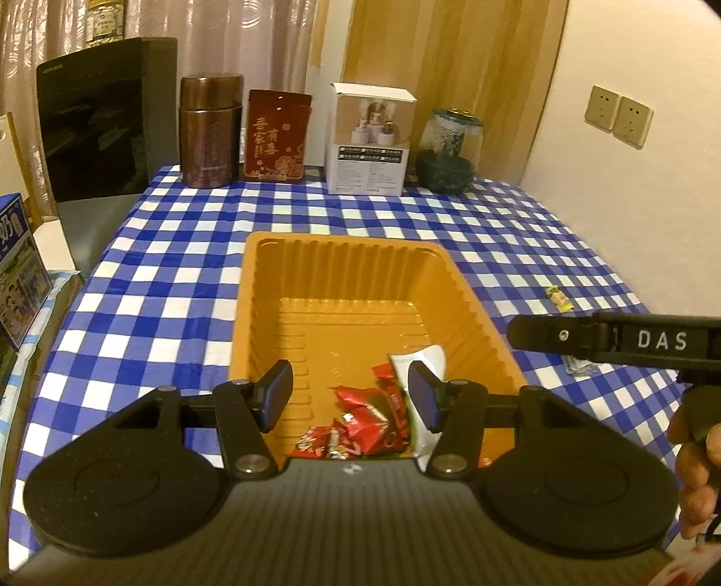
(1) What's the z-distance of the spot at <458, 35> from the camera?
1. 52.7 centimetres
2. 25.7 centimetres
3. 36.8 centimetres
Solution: 1. 52.7 centimetres
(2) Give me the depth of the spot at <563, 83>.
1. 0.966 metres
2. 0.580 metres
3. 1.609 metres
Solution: 2. 0.580 metres
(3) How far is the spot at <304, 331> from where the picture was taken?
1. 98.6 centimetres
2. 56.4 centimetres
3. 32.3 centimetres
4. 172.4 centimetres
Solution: 3. 32.3 centimetres
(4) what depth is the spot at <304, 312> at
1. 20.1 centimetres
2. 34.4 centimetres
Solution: 2. 34.4 centimetres
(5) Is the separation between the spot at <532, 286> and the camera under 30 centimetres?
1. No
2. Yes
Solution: 1. No
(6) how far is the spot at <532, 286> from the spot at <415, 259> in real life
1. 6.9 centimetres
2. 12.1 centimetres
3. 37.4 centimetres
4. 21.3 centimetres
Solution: 4. 21.3 centimetres
